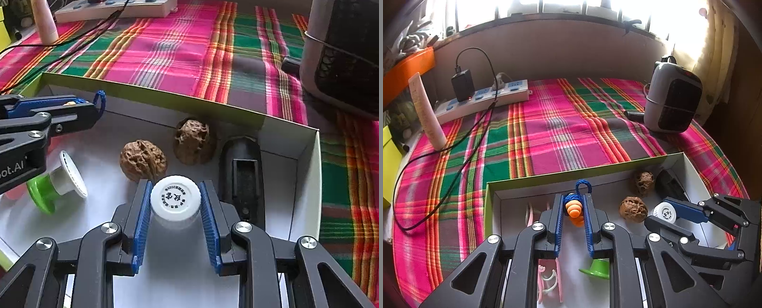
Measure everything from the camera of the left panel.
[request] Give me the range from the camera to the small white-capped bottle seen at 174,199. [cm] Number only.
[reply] 11.2
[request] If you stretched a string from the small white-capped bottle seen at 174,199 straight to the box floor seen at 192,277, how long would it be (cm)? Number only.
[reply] 4.7
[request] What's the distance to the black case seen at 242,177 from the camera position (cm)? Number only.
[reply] 12.0
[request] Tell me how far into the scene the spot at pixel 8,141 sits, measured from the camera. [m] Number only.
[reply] 0.068
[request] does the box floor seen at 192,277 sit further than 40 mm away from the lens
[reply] Yes
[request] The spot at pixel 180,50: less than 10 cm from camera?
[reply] No
